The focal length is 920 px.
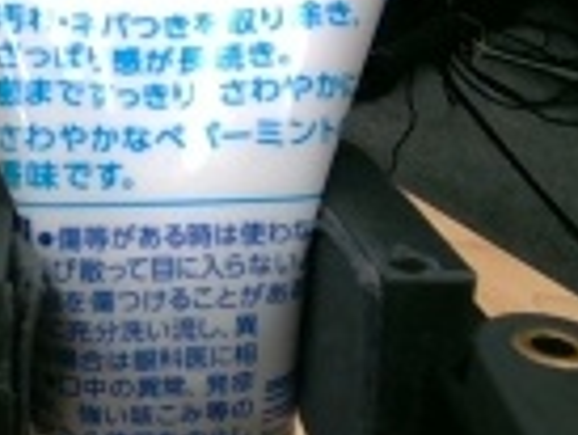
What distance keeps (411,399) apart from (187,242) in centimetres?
2.2

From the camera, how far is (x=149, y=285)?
0.270ft

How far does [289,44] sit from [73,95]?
0.063 feet

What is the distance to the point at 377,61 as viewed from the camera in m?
1.737

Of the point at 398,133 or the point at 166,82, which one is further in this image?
the point at 398,133

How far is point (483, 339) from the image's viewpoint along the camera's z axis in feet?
0.250

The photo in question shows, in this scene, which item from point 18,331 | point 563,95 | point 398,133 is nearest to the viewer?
point 18,331

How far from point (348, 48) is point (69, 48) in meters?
0.025

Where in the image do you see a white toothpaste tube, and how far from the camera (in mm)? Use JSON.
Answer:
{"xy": [170, 31], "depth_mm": 78}

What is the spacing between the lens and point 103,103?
0.256ft

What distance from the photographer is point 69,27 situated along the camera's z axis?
7.6 centimetres

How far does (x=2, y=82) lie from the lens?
0.077 m

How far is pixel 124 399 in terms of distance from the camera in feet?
0.279

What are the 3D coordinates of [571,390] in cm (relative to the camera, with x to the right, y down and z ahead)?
(1.9, 1.2, 7.1)

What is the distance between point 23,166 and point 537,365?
4.4cm

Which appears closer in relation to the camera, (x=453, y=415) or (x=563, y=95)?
(x=453, y=415)

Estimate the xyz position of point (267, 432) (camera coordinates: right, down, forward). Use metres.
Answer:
(-0.002, 0.021, 0.092)

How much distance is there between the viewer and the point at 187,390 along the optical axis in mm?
86
